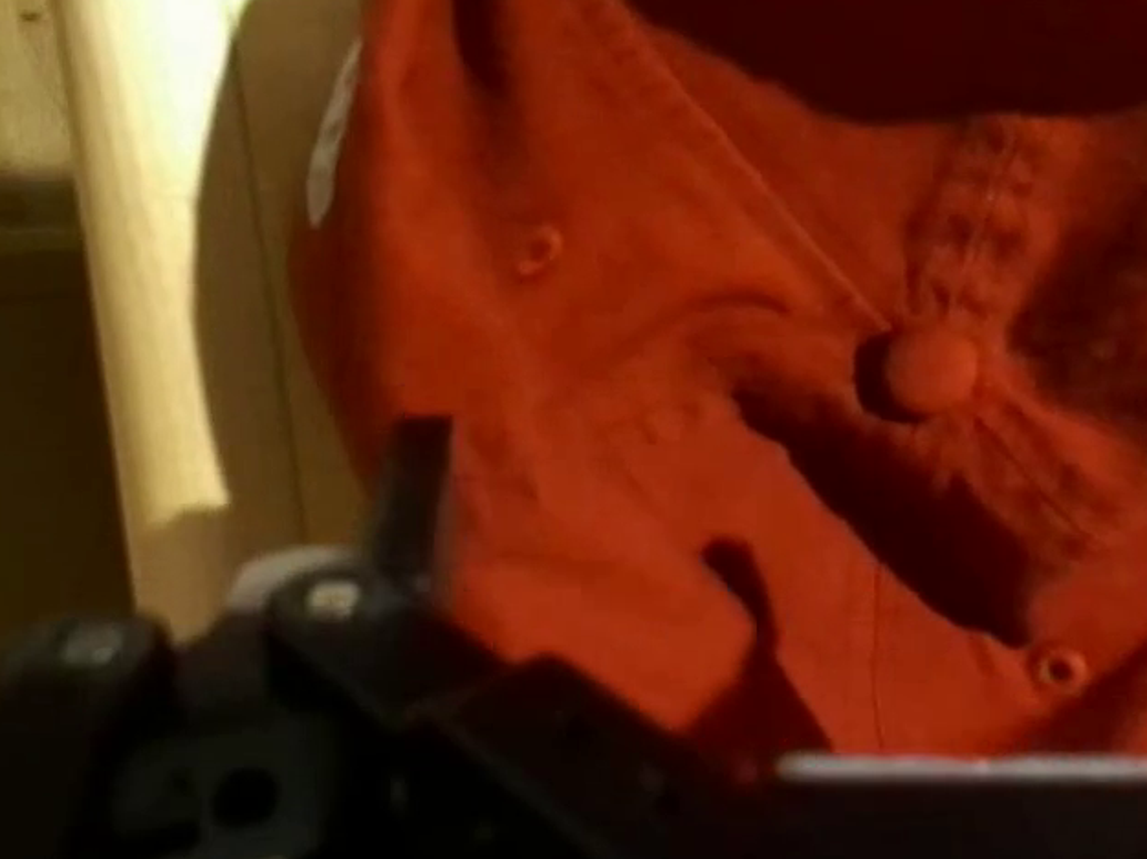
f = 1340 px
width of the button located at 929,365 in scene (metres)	0.016
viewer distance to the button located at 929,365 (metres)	0.210
